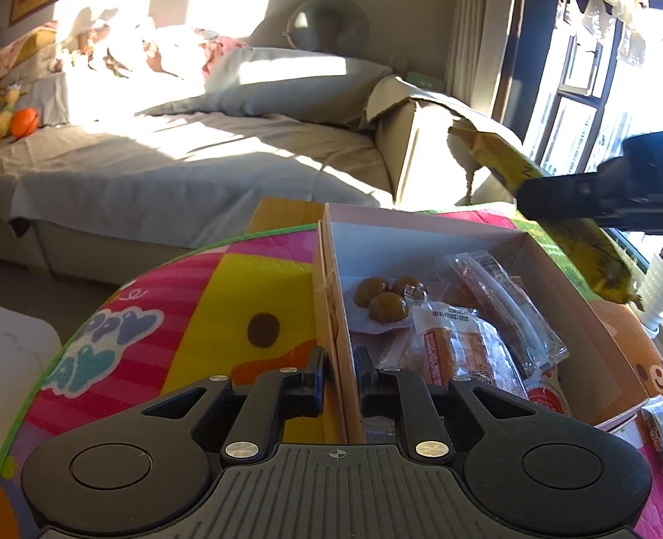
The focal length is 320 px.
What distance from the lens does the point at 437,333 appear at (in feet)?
0.542

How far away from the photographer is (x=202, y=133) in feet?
2.694

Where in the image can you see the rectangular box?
(335, 321)

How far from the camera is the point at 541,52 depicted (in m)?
0.823

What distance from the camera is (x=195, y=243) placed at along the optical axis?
71.6 cm

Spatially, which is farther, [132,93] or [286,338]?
[132,93]

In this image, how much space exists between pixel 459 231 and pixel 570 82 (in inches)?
134.32

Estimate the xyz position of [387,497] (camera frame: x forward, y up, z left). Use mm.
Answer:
(45, -39, -10)

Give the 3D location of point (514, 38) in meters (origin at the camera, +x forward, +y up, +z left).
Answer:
(0.696, 0.733, -0.569)

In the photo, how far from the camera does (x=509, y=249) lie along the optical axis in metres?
0.263

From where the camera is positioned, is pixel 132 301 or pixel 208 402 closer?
pixel 208 402

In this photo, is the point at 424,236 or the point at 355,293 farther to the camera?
the point at 424,236

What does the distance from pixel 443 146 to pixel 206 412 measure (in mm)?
656

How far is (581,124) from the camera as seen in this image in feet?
6.978

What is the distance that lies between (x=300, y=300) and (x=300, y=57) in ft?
3.675

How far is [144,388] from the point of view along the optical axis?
159 mm

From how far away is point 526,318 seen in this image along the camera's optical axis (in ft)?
0.637

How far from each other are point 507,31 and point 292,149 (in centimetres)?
78.5
